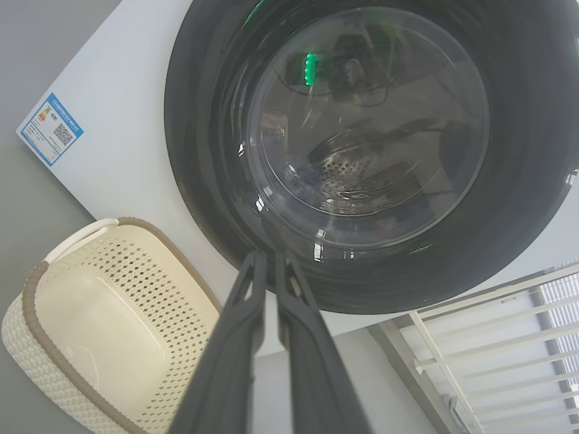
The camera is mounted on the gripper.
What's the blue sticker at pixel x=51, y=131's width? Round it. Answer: About 7 cm across.
